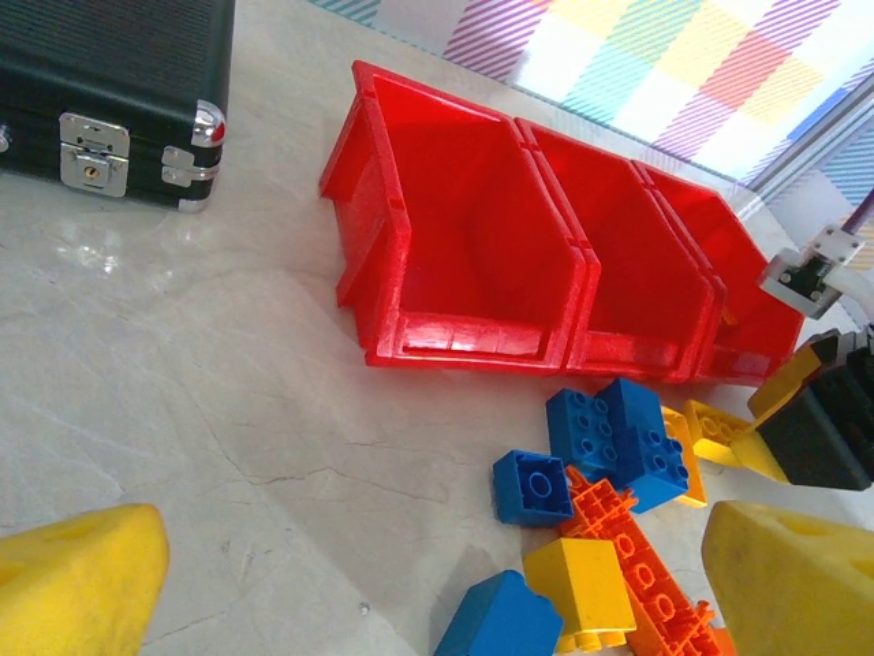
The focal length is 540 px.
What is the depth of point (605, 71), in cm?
66.4
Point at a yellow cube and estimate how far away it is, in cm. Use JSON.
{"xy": [575, 573], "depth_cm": 23.6}
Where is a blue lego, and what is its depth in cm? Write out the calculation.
Location: (533, 498)
Endpoints: (530, 452), (535, 526)
Span in the image = √((535 - 530)² + (526 - 452)²) = 74 px
Actual span ≈ 3.6 cm
Distance = focal length × actual span / span in the image = 540 × 3.6 / 74 = 26.3 cm
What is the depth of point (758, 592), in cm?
7.9
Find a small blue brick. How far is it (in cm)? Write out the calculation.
Location: (581, 431)
Endpoints: (549, 439), (611, 431)
Span in the image = √((611 - 549)² + (439 - 431)²) = 63 px
Actual span ≈ 3.8 cm
Distance = focal length × actual span / span in the image = 540 × 3.8 / 63 = 32.6 cm
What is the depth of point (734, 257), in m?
0.47
